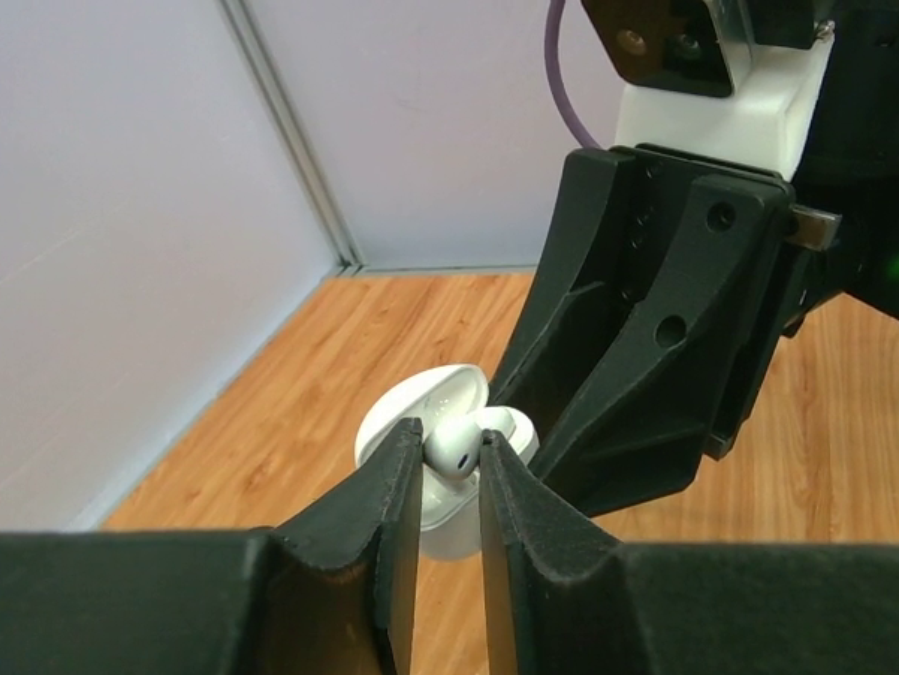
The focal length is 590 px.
### side-to-side offset of the charging case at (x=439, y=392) from fingertips
4 millimetres to the left

### How far back from the lens is the earbud at (x=452, y=448)?
141 millimetres

### Along the direction of approach, how far does the charging case lie ahead of the tips?
18 millimetres

